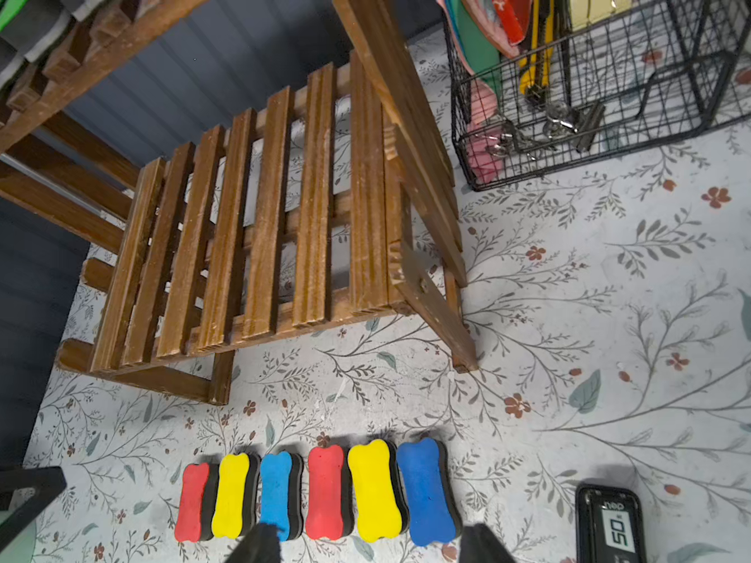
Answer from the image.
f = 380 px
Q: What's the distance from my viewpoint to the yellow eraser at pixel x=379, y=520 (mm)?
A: That's 299 mm.
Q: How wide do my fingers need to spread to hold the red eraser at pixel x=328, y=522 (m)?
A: Best guess: 0.038 m.
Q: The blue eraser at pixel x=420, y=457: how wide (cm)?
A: That'd be about 3.5 cm.
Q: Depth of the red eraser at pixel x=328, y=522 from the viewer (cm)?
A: I'd estimate 31.7 cm.
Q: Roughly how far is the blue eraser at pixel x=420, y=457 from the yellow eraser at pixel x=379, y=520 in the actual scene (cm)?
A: Roughly 5.7 cm.
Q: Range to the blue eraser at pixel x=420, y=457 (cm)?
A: The depth is 29.9 cm.
